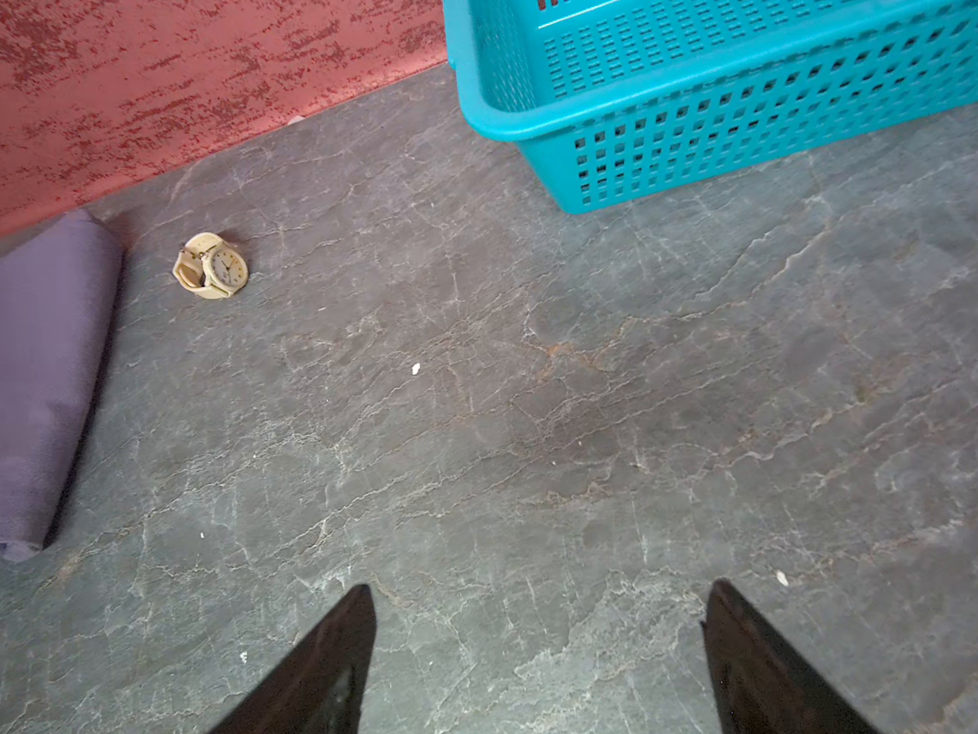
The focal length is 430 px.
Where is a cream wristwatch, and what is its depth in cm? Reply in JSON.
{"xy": [210, 266], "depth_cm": 32.2}
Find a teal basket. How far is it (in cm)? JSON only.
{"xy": [639, 96], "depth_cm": 18.5}
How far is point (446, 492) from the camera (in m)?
0.251
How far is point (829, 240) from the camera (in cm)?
25.3
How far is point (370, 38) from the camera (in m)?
0.391
